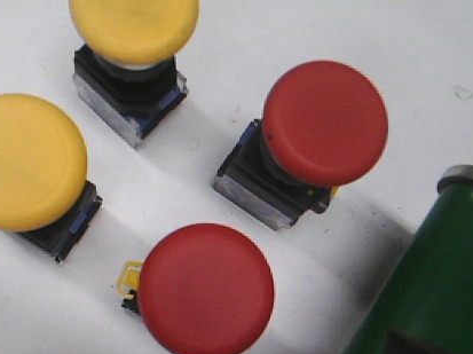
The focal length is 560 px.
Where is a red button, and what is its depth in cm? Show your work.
Location: (205, 289)
Endpoints: (157, 244), (254, 340)
Size in the image = √((254 − 157)² + (340 − 244)²) = 136 px
Real size ≈ 3.8 cm
Depth = focal length × real size / size in the image = 560 × 3.8 / 136 = 15.6 cm
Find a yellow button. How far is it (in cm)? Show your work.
Location: (15, 157)
Endpoints: (14, 94), (14, 230)
Size in the image = 230 − 94 = 136 px
Real size ≈ 3.8 cm
Depth = focal length × real size / size in the image = 560 × 3.8 / 136 = 15.6 cm
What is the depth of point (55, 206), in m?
0.154
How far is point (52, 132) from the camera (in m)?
0.155
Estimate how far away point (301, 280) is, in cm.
23.6
